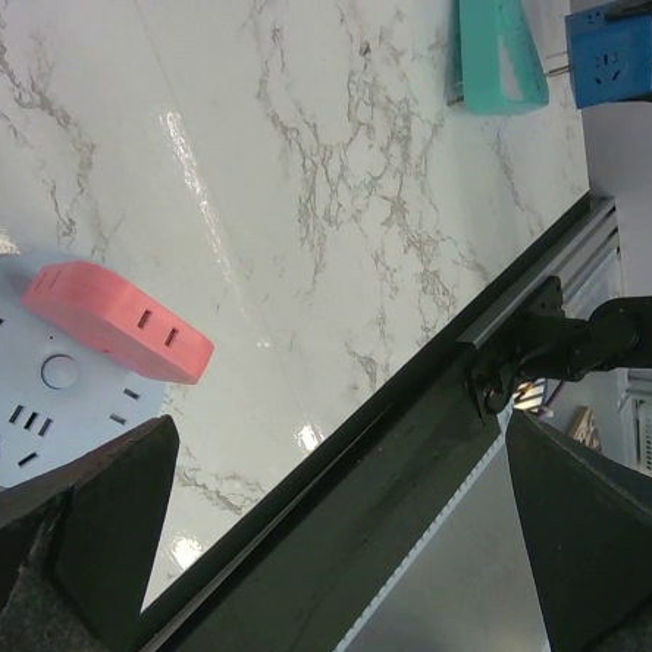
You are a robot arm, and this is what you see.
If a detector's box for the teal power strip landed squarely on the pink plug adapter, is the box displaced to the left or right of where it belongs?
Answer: left
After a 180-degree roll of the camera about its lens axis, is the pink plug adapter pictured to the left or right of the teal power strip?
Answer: right
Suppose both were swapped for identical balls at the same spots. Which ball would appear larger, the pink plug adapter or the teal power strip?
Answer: the pink plug adapter
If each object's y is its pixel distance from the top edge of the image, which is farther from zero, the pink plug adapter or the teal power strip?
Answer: the pink plug adapter
